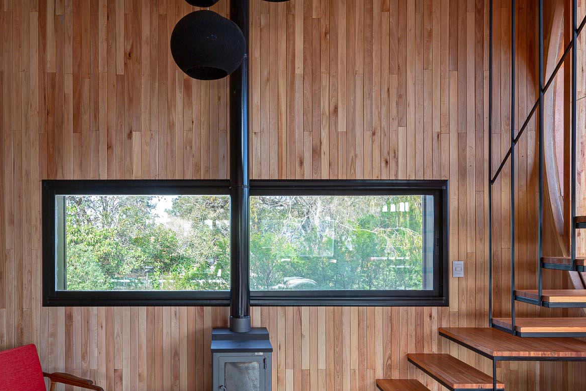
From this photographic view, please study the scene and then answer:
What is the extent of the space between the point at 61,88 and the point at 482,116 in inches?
126

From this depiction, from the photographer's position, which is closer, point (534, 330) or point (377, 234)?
point (534, 330)

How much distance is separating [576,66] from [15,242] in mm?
4049

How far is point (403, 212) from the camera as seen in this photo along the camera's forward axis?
399 cm

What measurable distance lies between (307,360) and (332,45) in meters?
2.38

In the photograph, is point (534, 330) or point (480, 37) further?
point (480, 37)

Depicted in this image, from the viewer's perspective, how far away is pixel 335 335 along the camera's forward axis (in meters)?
3.84

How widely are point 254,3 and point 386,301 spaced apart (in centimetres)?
246

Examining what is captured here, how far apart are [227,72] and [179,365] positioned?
2.51 meters

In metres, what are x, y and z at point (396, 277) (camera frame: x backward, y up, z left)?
(-3.98, -0.62, -0.77)

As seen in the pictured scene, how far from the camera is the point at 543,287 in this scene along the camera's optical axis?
4.18 meters

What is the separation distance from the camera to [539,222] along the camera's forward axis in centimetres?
304

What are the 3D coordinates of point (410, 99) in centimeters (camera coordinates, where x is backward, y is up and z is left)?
(-394, 73, -87)

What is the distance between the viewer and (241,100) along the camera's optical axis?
3509 millimetres

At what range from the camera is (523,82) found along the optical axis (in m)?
4.06

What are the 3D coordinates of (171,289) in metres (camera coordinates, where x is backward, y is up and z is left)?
(-3.74, -0.71, 0.93)

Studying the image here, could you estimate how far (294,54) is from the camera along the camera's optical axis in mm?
3812

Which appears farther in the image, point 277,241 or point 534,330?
point 277,241

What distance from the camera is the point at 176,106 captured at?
3.69 m

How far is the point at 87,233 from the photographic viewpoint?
3683 mm

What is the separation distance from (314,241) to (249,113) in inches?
43.0
